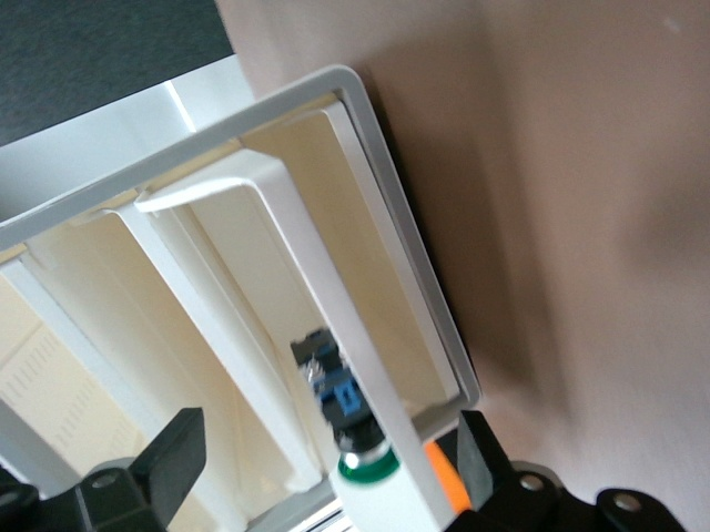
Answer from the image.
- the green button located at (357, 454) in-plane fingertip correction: 0.010 metres to the right, then 0.035 metres down.
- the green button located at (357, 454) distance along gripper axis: 0.048 metres.
